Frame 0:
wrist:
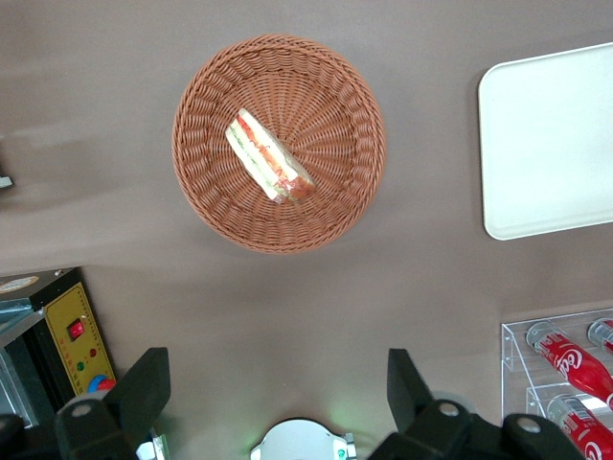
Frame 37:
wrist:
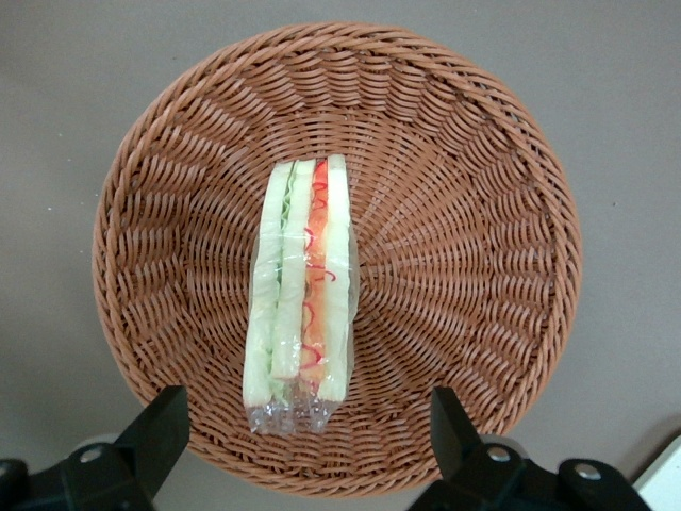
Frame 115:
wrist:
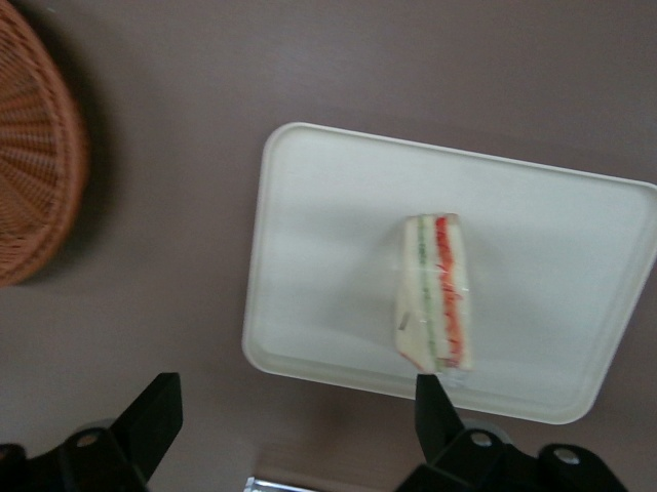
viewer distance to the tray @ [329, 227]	39cm
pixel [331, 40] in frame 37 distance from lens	22cm
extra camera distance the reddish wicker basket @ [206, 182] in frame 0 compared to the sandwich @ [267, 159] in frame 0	8cm
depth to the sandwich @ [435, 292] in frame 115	36cm
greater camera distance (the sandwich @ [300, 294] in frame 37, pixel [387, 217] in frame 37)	pixel [387, 217] in frame 37
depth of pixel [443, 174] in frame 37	27cm
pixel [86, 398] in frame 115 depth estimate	48cm
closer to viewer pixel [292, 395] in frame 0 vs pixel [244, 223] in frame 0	pixel [244, 223] in frame 0
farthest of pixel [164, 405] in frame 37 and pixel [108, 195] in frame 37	pixel [108, 195] in frame 37
